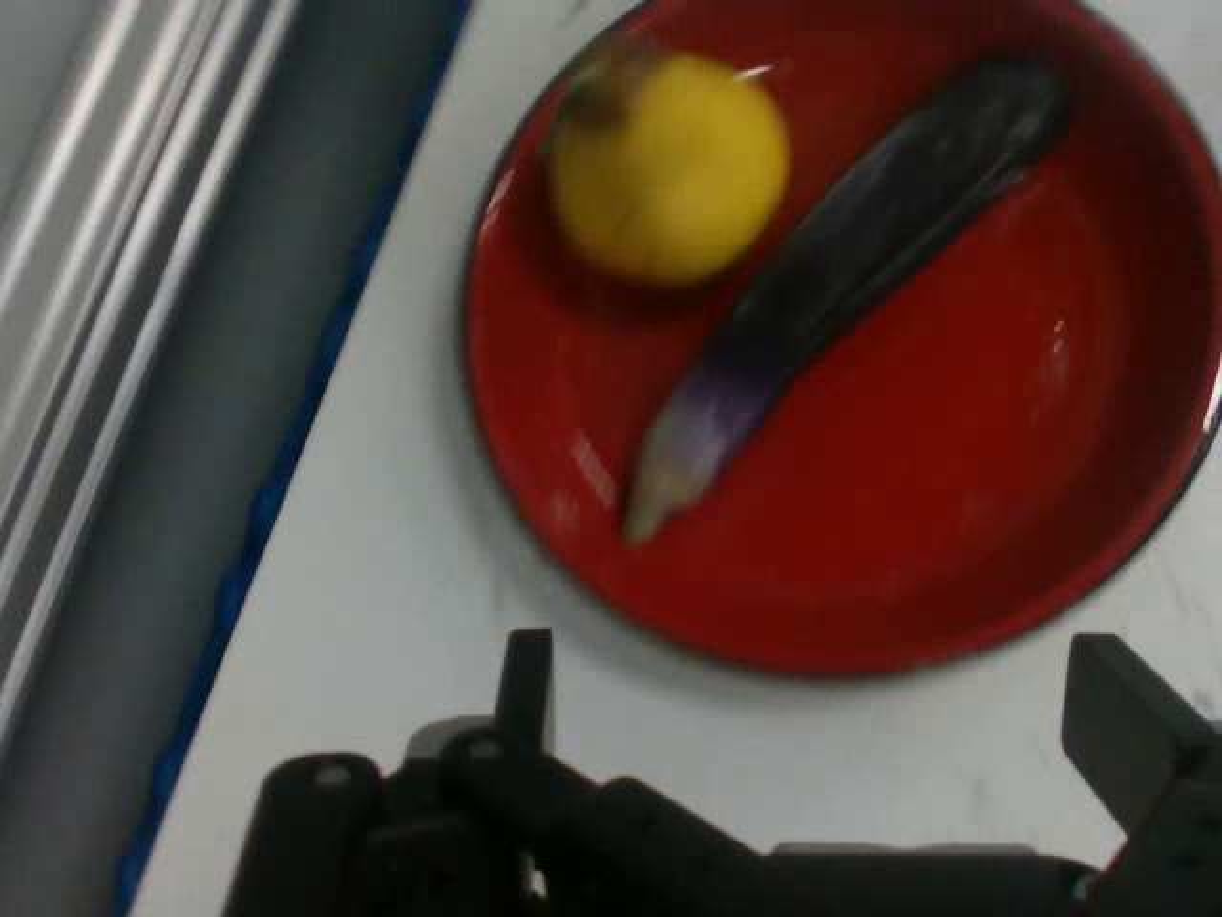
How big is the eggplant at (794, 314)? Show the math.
Real size ≈ 18.8 cm
Opposite edges: (635, 473), (1045, 65)
Apparent size = √((1045 - 635)² + (473 - 65)²) = 578 px
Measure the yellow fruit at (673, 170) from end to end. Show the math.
Real size ≈ 7.7 cm
Opposite edges: (552, 136), (779, 201)
Apparent size = √((779 - 552)² + (201 - 136)²) = 236 px
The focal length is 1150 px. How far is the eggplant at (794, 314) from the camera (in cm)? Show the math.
Distance = focal length × real size / apparent size = 1150 × 18.8 / 578 = 37.4 cm
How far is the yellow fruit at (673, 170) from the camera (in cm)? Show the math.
Distance = focal length × real size / apparent size = 1150 × 7.7 / 236 = 37.5 cm
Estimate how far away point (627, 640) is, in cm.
38.6
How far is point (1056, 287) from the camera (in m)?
0.38
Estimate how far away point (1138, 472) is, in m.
0.34
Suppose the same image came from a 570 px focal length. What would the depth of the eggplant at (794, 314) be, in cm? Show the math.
Distance = focal length × real size / apparent size = 570 × 18.8 / 578 = 18.5 cm
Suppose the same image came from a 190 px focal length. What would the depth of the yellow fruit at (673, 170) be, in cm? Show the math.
Distance = focal length × real size / apparent size = 190 × 7.7 / 236 = 6.2 cm
